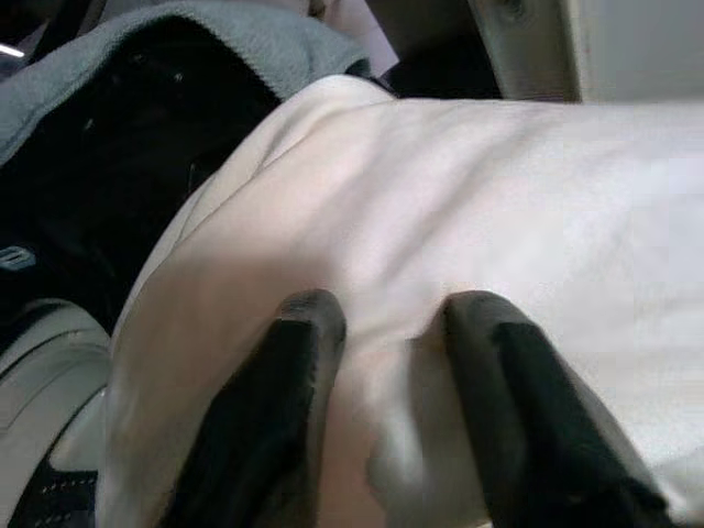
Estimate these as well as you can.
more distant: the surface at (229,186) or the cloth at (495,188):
The surface at (229,186)
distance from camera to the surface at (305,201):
13.8 cm
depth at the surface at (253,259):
13.0 cm
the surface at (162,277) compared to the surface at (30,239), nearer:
The surface at (162,277)
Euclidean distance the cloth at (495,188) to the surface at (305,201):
5.6 cm
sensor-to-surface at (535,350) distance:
7.2 cm
